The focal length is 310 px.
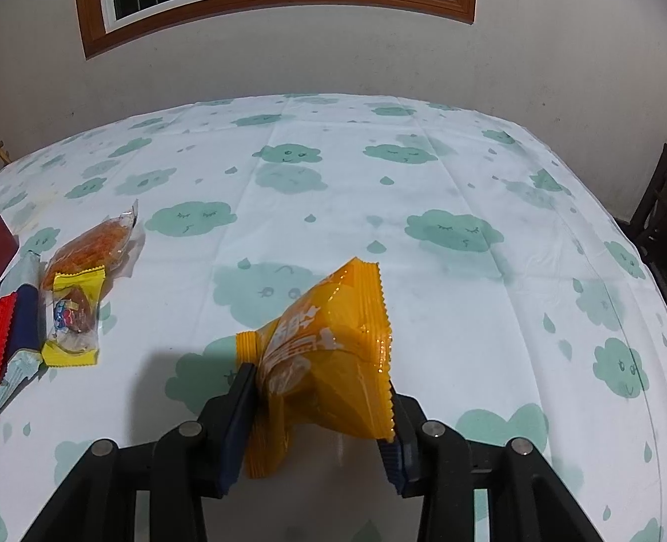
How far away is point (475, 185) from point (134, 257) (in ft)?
0.925

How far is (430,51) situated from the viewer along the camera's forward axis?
86.5cm

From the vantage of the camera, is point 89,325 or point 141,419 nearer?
point 141,419

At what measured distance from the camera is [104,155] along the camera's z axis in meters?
0.319

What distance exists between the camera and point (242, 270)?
0.557 feet

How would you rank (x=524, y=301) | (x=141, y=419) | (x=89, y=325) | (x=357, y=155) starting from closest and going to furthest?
1. (x=141, y=419)
2. (x=89, y=325)
3. (x=524, y=301)
4. (x=357, y=155)

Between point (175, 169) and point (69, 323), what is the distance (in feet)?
0.641

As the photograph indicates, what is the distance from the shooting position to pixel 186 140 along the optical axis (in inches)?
12.43

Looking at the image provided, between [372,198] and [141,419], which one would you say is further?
[372,198]

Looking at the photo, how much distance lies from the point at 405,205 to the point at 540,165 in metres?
0.247

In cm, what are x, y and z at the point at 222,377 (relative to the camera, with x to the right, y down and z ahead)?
(-4.9, 4.7, 12.4)

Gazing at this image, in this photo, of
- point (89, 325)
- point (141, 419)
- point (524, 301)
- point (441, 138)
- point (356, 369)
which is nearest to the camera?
point (356, 369)

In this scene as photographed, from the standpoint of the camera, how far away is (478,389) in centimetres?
12.3

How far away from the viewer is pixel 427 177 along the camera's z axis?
9.97 inches

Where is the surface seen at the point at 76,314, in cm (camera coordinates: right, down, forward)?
(-14.0, 2.2, 12.3)

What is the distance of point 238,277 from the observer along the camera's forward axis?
166mm

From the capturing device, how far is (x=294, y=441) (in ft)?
0.351

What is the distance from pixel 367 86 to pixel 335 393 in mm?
1158

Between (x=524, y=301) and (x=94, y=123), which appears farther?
(x=94, y=123)

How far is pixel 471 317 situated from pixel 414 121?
0.309 meters

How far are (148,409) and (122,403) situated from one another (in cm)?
1.6

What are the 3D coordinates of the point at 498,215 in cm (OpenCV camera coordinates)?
(13.4, -4.6, 21.9)

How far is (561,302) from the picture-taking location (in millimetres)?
160
